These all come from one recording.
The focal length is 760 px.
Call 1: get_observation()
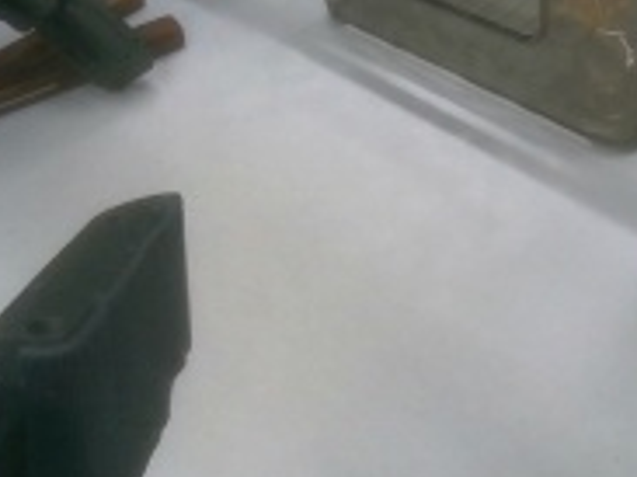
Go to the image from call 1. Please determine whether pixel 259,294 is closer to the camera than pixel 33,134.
yes
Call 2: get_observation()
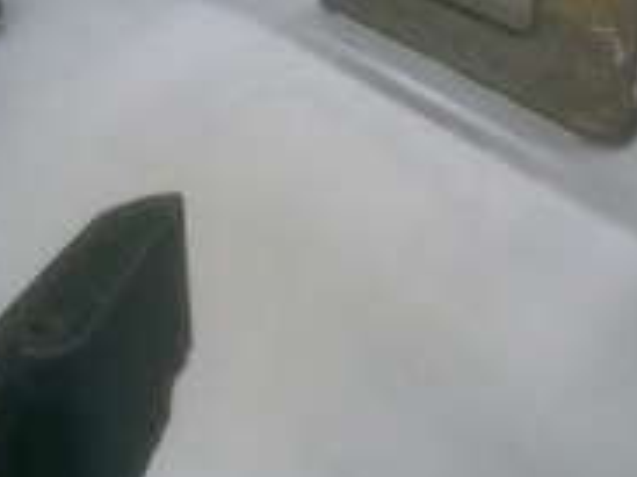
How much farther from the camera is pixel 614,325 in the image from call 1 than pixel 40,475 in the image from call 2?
13.2 cm
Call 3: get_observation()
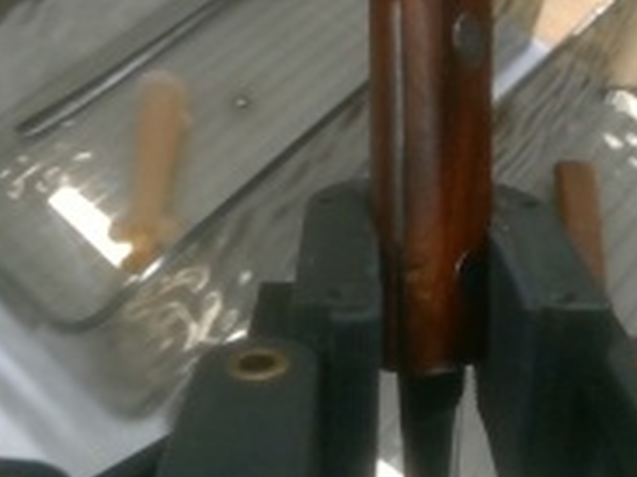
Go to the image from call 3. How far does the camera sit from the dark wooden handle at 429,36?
8.3 cm
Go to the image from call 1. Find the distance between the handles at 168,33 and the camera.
31.7 cm
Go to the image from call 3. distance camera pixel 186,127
32.2 cm
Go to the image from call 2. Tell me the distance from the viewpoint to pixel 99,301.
7.5 cm
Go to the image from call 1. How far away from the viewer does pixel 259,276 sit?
23.6 cm
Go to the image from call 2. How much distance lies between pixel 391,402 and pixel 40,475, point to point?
13.8 cm
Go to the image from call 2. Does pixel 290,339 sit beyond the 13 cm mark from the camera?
yes
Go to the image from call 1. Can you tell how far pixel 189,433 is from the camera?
20.6 cm
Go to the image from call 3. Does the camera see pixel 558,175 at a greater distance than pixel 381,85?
yes
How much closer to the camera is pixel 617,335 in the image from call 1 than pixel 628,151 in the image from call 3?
12.4 cm
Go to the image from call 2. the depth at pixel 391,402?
20.0 cm
